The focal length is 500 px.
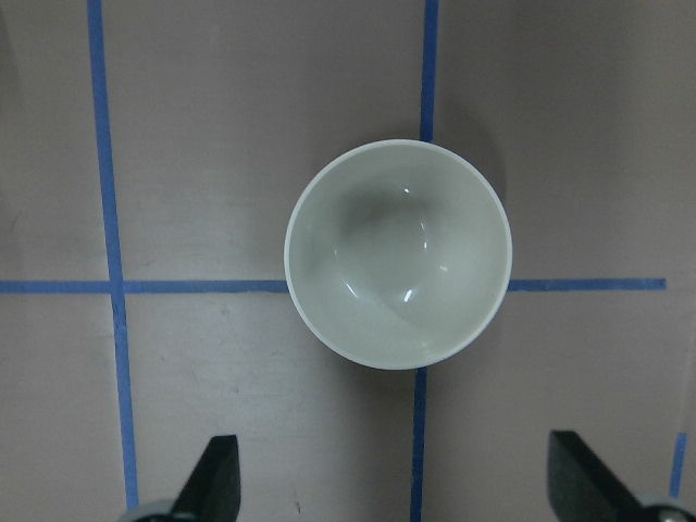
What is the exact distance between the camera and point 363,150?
32.0 cm

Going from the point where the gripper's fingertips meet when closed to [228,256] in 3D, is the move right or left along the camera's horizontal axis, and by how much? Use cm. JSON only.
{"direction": "left", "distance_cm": 10.8}

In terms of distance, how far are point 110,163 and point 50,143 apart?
1.74 inches

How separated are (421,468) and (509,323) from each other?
148mm

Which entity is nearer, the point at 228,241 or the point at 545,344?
the point at 228,241

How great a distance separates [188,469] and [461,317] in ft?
0.861

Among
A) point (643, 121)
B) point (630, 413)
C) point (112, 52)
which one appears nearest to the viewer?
point (112, 52)

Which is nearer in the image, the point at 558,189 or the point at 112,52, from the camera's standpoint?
the point at 112,52

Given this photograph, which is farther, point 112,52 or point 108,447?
point 108,447

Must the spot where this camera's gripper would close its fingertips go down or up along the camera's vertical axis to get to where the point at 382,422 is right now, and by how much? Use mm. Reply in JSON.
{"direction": "down", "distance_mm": 79}

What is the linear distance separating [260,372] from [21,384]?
0.620 feet

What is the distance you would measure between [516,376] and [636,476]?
157 mm

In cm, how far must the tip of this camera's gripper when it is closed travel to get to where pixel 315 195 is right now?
20.7

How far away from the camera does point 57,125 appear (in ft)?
1.203

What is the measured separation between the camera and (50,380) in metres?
0.402

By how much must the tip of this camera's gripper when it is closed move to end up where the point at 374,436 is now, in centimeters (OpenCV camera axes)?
(0.8, 9.2, 27.3)

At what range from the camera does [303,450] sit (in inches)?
16.93

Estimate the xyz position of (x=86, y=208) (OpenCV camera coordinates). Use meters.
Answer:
(-0.199, -0.041, 0.379)

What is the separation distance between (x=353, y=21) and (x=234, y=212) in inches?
6.57

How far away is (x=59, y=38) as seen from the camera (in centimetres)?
35.6

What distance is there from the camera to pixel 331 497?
17.32 inches

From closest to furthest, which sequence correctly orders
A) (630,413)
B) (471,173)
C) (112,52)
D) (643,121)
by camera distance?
(471,173), (112,52), (643,121), (630,413)

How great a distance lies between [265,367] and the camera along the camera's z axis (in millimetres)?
414

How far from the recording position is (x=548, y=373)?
434 millimetres

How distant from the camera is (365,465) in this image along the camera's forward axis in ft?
1.435

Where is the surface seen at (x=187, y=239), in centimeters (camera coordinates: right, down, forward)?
(-12.6, -1.8, 38.9)

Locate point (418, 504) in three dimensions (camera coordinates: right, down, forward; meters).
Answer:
(0.060, 0.214, 0.448)
